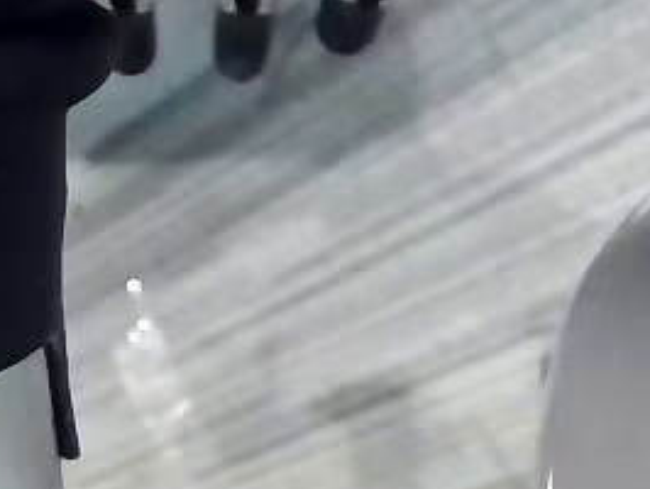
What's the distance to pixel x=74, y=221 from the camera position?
61.8 cm
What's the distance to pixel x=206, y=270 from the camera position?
58.7 cm
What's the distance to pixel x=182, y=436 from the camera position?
59.6 cm
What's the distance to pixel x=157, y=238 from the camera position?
59.8 cm
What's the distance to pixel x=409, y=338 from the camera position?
54.8 cm
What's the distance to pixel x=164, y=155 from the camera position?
59.3 cm
